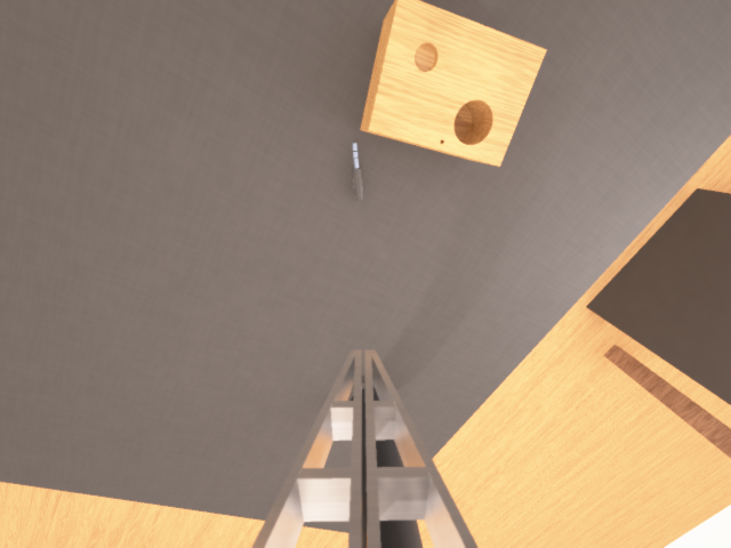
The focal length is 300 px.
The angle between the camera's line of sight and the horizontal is 63 degrees.
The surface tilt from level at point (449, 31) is 0 degrees.
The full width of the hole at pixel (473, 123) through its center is 1.6 in.
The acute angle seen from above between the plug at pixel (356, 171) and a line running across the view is 85 degrees.
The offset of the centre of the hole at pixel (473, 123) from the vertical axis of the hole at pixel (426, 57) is 3.0 in.
